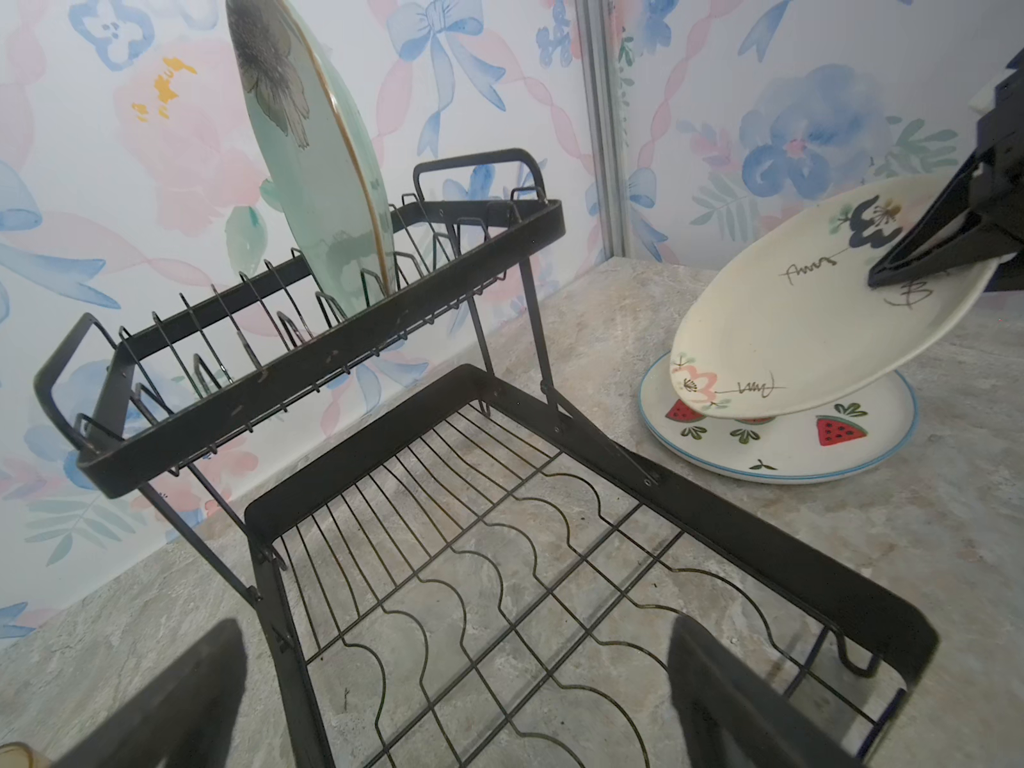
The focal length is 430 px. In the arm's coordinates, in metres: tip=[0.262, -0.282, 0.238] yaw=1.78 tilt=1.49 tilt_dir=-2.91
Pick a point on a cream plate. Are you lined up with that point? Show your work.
Cream plate: pixel (822, 443)
Spot straight below the gripper: below the image
Error right in the image ≈ 0.252 m
Error up in the image ≈ 0.222 m
Image right, in the arm's axes = (cos(yaw), sin(yaw)) = (cos(1.78), sin(1.78)) = (-0.208, 0.978)
Image up, in the arm's axes = (-sin(yaw), cos(yaw)) = (-0.978, -0.208)
Move = error right × image right + error up × image up = 0.252 × (-0.208, 0.978) + 0.222 × (-0.978, -0.208) = (-0.270, 0.200) m
Target = tip + move = (0.262, -0.282) + (-0.270, 0.200) = (-0.008, -0.082) m
Distance to move = √((-0.270)² + 0.200²) = 0.336 m
Lined up (within 0.02 m)? 0.336 ≥ 0.02, so no
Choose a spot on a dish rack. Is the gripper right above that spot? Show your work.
Dish rack: pixel (485, 558)
Spot straight below the gripper: below the image
Error right in the image ≈ -0.037 m
Error up in the image ≈ 0.195 m
Image right, in the arm's axes = (cos(yaw), sin(yaw)) = (cos(1.78), sin(1.78)) = (-0.208, 0.978)
Image up, in the arm's axes = (-sin(yaw), cos(yaw)) = (-0.978, -0.208)
Move = error right × image right + error up × image up = -0.037 × (-0.208, 0.978) + 0.195 × (-0.978, -0.208) = (-0.183, -0.077) m
Target = tip + move = (0.262, -0.282) + (-0.183, -0.077) = (0.079, -0.359) m
Distance to move = √((-0.183)² + (-0.077)²) = 0.199 m
Lined up (within 0.02 m)? 0.199 ≥ 0.02, so no
